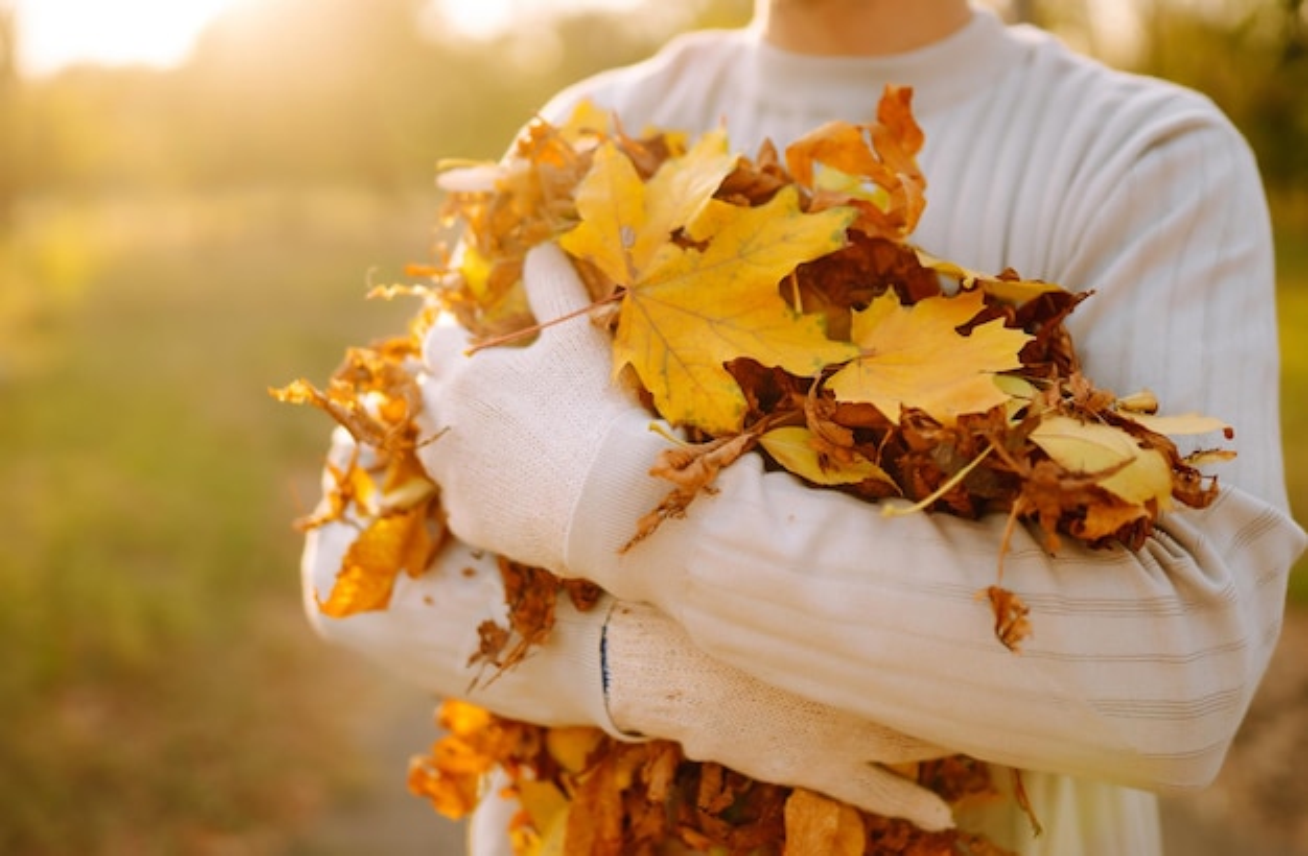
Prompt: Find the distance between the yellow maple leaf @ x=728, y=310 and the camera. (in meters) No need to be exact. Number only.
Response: 0.93

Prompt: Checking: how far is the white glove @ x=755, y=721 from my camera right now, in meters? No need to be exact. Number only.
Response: 0.96

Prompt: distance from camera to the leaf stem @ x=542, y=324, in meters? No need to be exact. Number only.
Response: 0.96

